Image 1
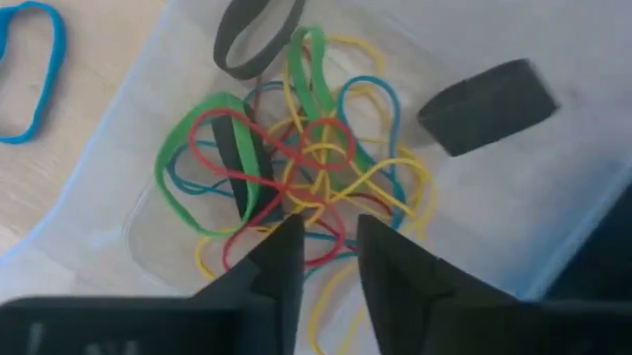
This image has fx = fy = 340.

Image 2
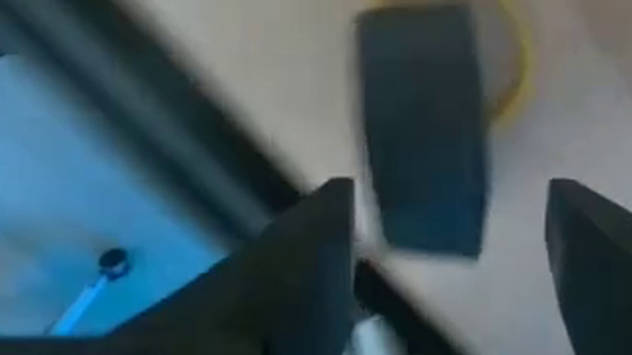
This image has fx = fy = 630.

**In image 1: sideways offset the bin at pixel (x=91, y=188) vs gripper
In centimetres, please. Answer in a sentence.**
Measured left/right from the fingertips, the bin at pixel (x=91, y=188) sits 11.8 centimetres left.

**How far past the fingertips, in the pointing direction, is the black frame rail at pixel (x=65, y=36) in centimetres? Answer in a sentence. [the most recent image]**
In the gripper's forward direction, the gap from the tips to the black frame rail at pixel (x=65, y=36) measures 1.7 centimetres.

